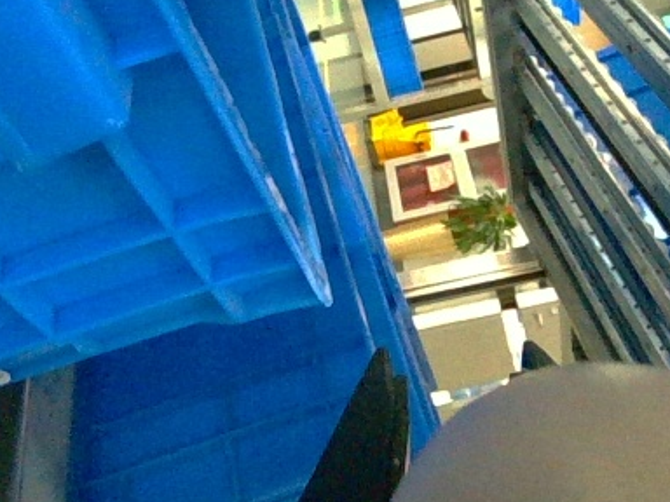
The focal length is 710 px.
Question: Say whether the spot at (128, 145) is located less than 8 in from the camera that shot this. Yes or no?
Answer: Yes.

Question: Give me the depth of the spot at (147, 401). Use inches. Just the number.
Answer: 14.2

Question: The spot at (510, 54) vs the spot at (351, 433), which is nearer the lens?
Answer: spot at (351, 433)

Question: Work out which of the spot at (592, 255) and the spot at (615, 110) is closer to the camera.
Answer: spot at (615, 110)

Question: how far is the spot at (615, 110) from the spot at (128, 145) in real life
Use inches. Just the number.
Answer: 29.1

Question: Does the spot at (587, 309) sit beyond the 90 in mark from the camera? Yes or no?
Answer: No.

